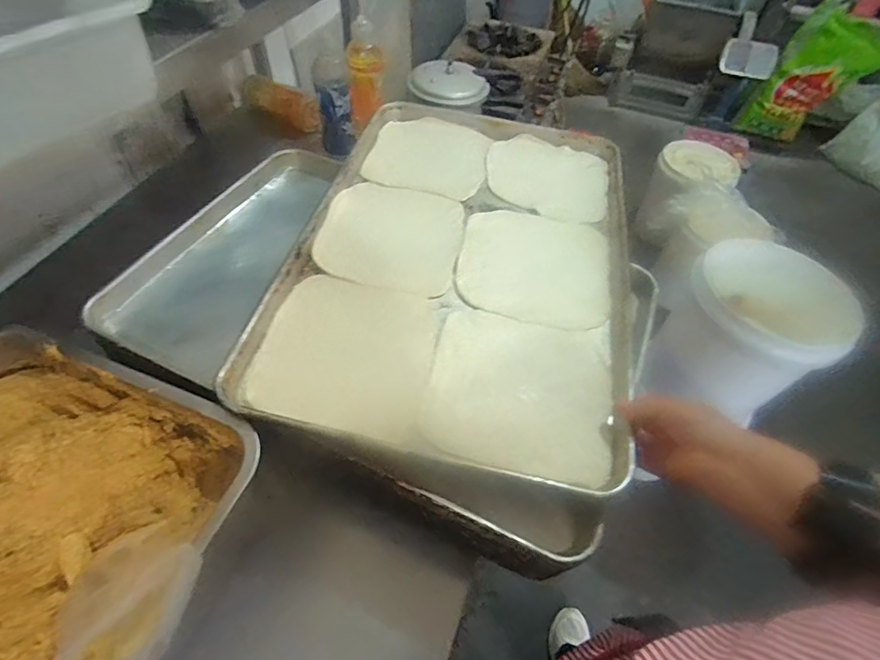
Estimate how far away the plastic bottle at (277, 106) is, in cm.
98.7
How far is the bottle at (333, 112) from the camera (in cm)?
88.2
